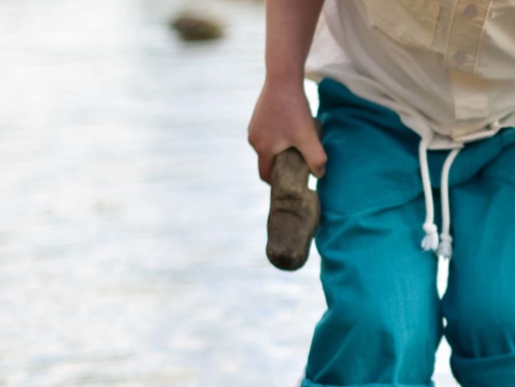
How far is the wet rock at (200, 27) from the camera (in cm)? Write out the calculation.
Edges: (168, 25), (225, 32)
True size ≈ 24.6 cm
Apparent size = √((225 − 168)² + (32 − 25)²) = 57 px
Focal length ≈ 1760 px
Depth = focal length × true size / apparent size = 1760 × 24.6 / 57 = 759.6 cm
